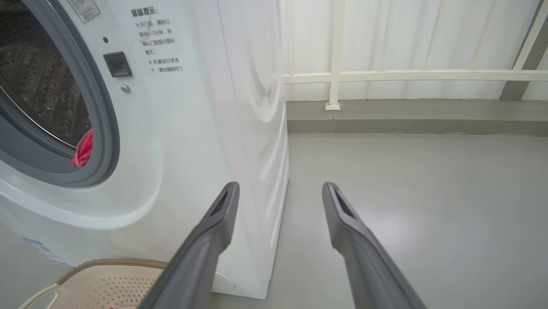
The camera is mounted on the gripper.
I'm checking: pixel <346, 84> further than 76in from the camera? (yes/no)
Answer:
No
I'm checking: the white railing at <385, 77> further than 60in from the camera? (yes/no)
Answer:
No
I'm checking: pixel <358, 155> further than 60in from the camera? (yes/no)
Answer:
No
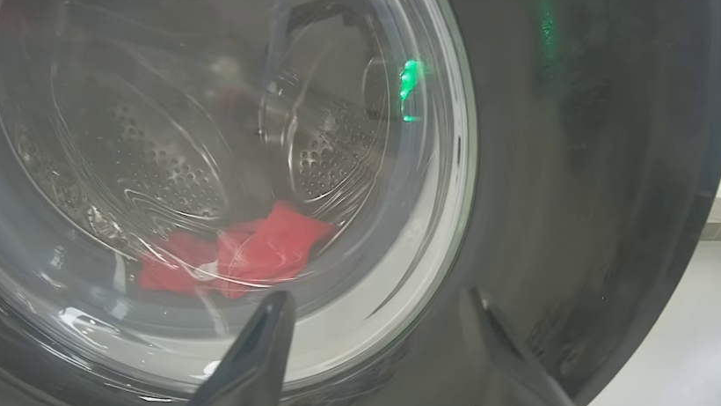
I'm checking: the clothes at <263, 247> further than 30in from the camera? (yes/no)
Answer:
No
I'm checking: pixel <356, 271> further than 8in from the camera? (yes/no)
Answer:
Yes
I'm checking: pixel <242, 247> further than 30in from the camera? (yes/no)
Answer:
No
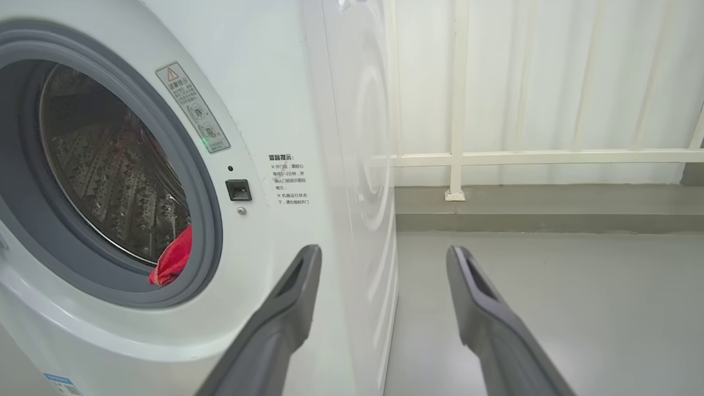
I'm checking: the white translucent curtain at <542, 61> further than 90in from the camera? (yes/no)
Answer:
No
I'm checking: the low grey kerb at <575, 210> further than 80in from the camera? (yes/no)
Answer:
No
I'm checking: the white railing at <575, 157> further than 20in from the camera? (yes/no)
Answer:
Yes
